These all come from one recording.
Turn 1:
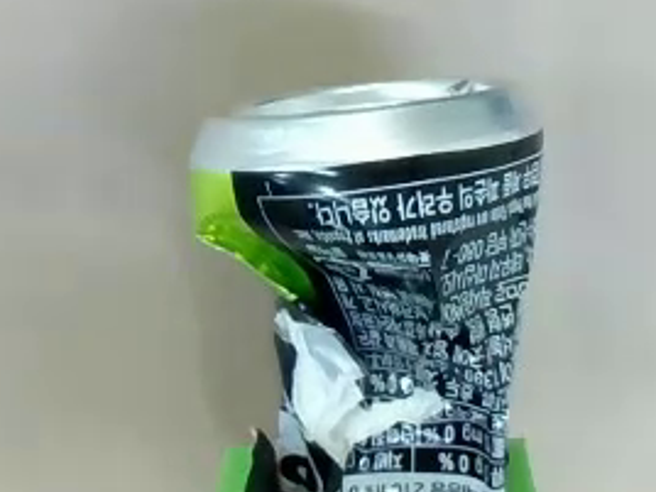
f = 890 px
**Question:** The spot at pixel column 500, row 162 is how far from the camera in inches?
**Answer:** Looks like 4.7 in.

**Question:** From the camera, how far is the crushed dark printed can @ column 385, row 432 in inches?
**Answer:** Somewhere near 5.0 in.

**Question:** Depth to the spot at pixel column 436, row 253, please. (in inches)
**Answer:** It's 4.7 in away.

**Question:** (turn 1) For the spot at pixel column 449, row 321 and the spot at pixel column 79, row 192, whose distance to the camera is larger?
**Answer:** The spot at pixel column 79, row 192 is deeper.

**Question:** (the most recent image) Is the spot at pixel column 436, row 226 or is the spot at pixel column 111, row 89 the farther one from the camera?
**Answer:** I think the spot at pixel column 111, row 89.

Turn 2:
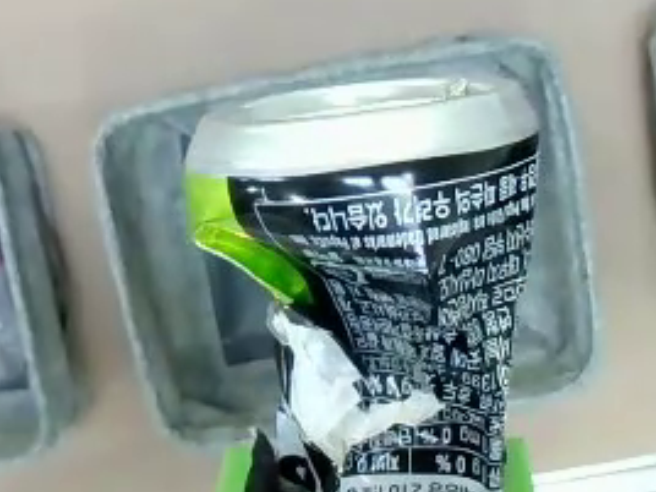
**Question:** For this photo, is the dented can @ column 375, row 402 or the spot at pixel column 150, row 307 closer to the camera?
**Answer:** The dented can @ column 375, row 402, it seems.

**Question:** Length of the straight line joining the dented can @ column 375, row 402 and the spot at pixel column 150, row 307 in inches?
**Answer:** Straight line: 18.3 in.

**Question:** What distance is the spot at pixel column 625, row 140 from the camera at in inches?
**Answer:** Its depth is about 22.7 in.

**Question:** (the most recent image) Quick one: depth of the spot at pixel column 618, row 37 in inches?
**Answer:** About 22.2 in from the camera.

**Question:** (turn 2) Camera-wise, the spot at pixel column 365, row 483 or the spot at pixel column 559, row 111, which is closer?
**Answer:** The spot at pixel column 365, row 483, by the look of it.

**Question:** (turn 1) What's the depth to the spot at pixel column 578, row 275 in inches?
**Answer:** 7.7 in, roughly.

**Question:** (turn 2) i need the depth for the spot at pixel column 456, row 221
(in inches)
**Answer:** About 4.6 in from the camera.

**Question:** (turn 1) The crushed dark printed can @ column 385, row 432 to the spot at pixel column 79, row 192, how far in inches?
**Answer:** Straight line: 3.2 in.

